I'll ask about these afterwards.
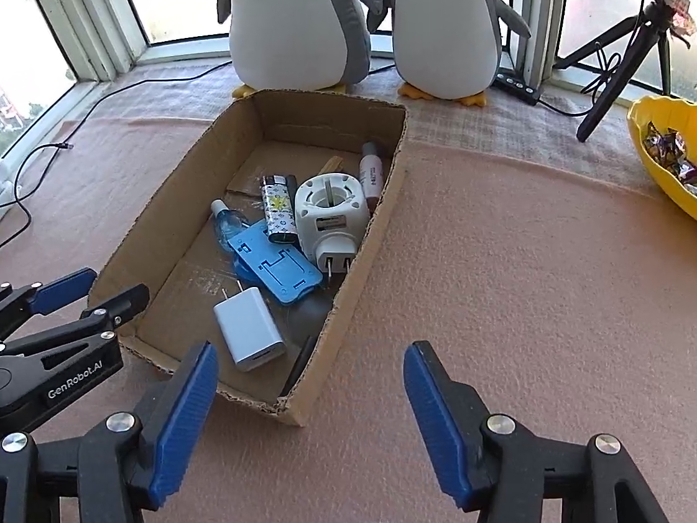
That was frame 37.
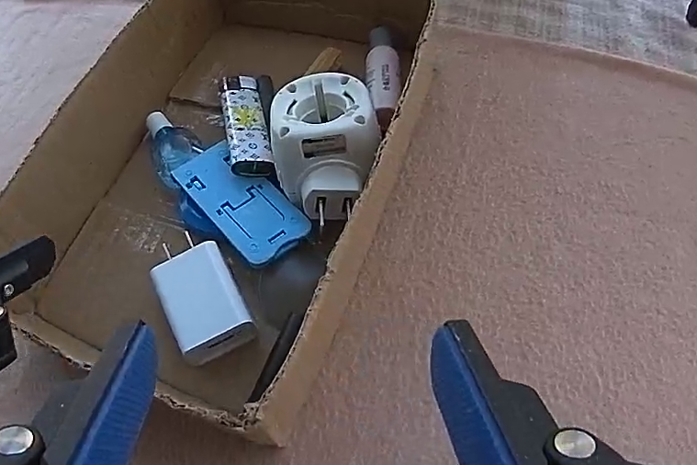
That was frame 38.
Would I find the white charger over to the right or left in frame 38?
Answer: left
